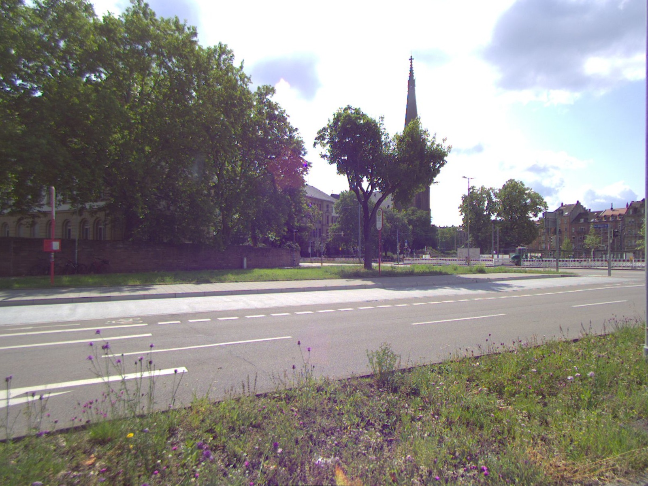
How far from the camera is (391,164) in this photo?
2571 cm

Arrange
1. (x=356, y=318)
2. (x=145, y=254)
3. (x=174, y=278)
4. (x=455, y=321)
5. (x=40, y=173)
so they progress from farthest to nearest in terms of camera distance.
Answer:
(x=145, y=254), (x=40, y=173), (x=174, y=278), (x=356, y=318), (x=455, y=321)

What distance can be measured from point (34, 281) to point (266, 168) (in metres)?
26.7

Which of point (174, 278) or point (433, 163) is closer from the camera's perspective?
point (174, 278)

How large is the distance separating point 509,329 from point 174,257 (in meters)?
30.8

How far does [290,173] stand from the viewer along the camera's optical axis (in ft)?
130

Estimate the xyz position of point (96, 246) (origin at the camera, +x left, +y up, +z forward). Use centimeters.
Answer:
(1602, -27, 2775)

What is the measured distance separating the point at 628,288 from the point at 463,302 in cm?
842

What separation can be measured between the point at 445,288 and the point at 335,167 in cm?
1356

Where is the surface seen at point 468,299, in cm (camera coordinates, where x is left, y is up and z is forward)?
(-467, -175, 1301)

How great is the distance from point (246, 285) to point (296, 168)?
85.2 feet

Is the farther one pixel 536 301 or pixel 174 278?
pixel 174 278

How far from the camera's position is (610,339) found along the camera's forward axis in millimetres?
5709

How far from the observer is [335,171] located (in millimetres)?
29408

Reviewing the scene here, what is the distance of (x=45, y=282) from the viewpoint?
14342 mm

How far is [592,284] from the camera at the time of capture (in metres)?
18.3

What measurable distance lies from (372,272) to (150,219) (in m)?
17.7

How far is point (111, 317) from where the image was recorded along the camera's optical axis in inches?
369

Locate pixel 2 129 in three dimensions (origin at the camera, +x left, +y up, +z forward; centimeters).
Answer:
(1525, 517, 1864)

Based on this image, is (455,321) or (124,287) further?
(124,287)

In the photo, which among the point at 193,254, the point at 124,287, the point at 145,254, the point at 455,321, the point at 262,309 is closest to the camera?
the point at 455,321

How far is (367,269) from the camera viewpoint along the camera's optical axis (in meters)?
21.9

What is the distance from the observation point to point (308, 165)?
39656mm
